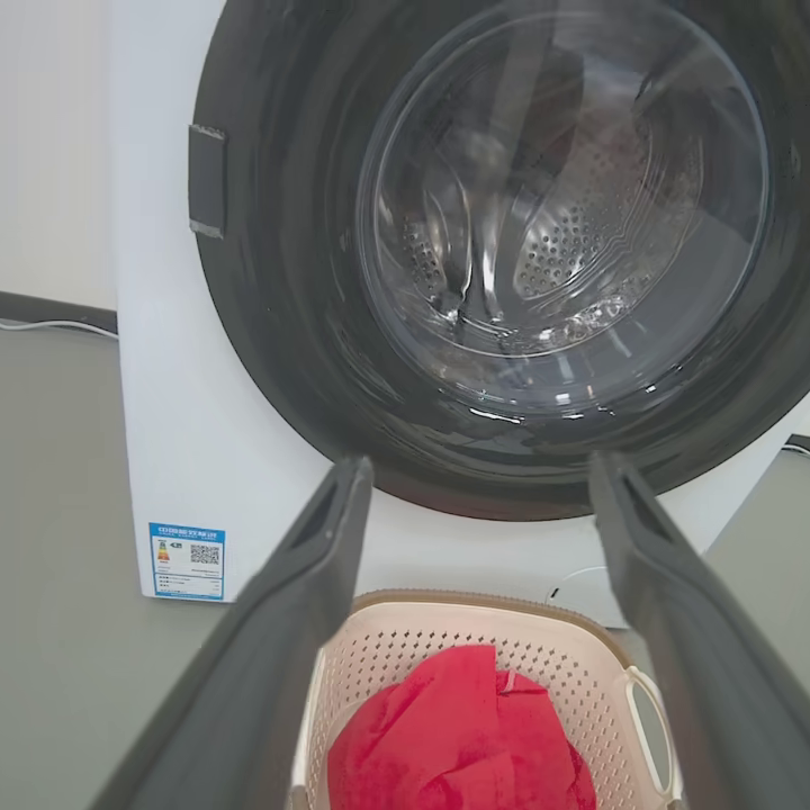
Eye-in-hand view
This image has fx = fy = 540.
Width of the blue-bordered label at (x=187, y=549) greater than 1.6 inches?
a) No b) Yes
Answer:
b)
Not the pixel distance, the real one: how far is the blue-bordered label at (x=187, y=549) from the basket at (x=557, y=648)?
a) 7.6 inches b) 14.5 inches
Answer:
b)
